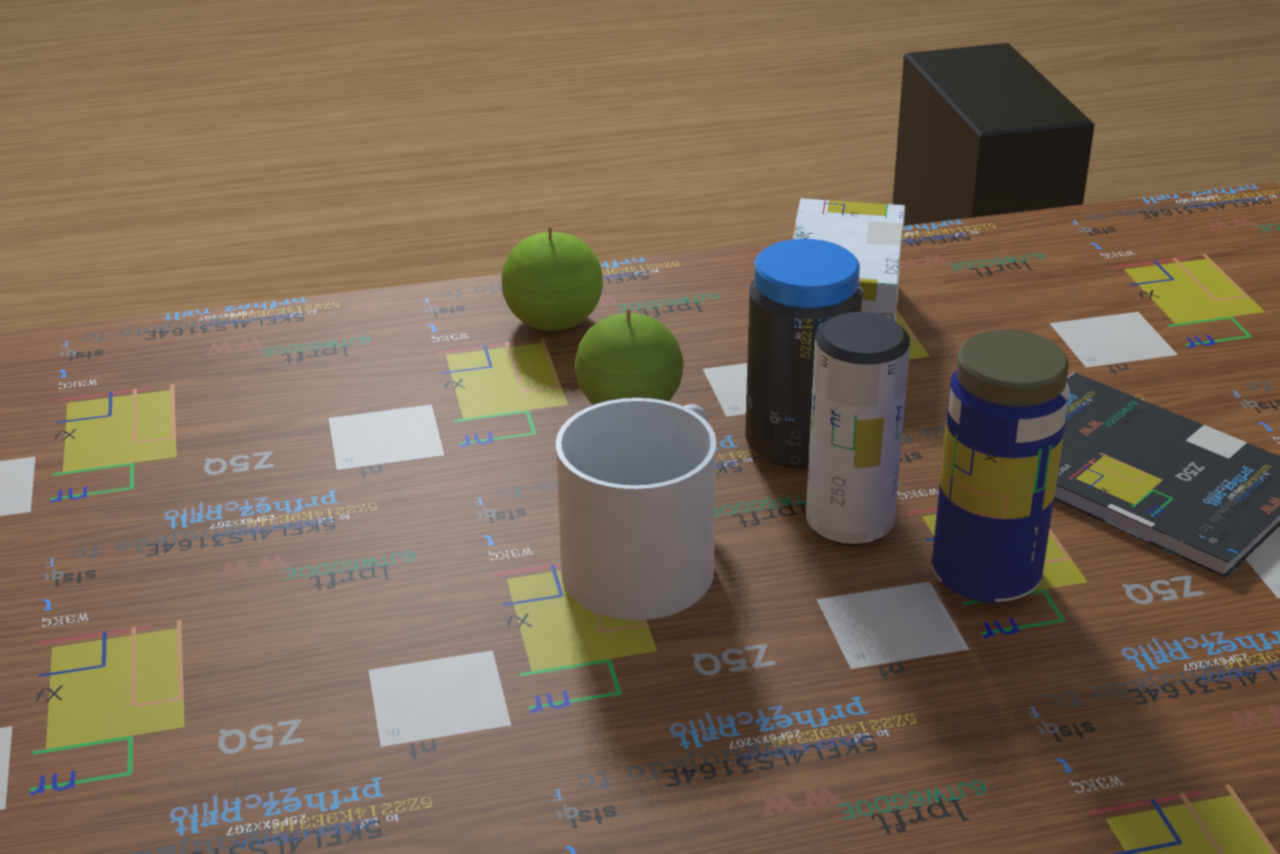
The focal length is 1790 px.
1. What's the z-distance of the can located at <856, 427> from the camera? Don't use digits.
One thousand ten millimetres.
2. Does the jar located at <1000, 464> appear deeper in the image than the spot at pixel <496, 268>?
No.
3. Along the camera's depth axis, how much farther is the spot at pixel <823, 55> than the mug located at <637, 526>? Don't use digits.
Two thousand six hundred twenty-two millimetres.
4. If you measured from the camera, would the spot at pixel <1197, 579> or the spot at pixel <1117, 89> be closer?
The spot at pixel <1197, 579>.
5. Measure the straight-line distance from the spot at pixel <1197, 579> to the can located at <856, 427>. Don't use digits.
Two hundred nineteen millimetres.
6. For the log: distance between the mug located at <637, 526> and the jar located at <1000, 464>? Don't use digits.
One hundred ninety-seven millimetres.
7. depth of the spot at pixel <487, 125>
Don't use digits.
Three thousand three hundred twenty-seven millimetres.
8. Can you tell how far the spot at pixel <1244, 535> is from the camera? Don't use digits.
One thousand forty-seven millimetres.
